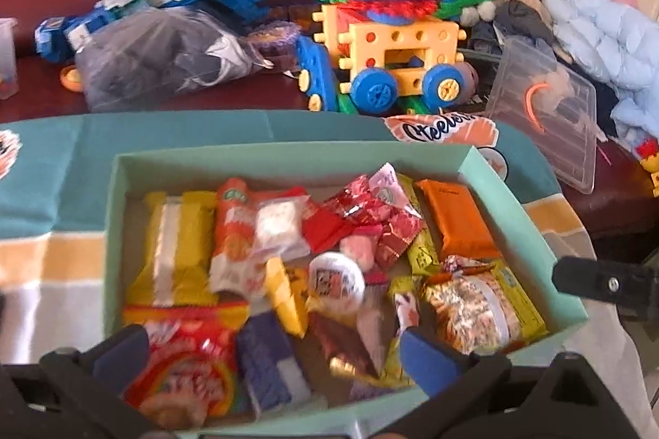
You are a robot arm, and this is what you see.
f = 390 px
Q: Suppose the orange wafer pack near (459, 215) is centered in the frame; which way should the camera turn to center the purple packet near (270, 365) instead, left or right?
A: left
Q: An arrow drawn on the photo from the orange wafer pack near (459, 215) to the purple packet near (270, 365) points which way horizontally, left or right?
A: left
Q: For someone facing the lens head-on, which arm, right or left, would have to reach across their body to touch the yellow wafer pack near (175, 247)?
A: left
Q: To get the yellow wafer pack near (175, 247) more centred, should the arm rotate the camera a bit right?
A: no
